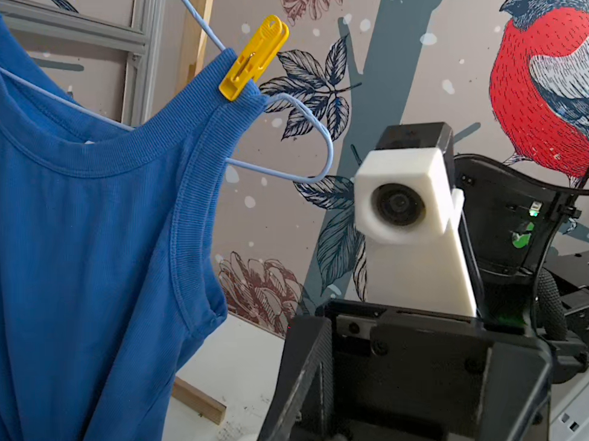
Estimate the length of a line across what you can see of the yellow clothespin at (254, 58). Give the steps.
Actual span ≈ 5.6 cm
Opposite edges: (227, 98), (281, 21)
Apparent span = √((281 - 227)² + (98 - 21)²) = 94 px
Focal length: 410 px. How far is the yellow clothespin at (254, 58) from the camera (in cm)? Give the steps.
Depth = focal length · actual span / apparent span = 410 · 5.6 / 94 = 24.4 cm
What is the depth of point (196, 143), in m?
0.283
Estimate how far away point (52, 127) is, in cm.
31.2
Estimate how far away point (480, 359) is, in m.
0.170
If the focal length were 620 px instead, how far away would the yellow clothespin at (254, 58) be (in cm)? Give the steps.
Depth = focal length · actual span / apparent span = 620 · 5.6 / 94 = 36.9 cm
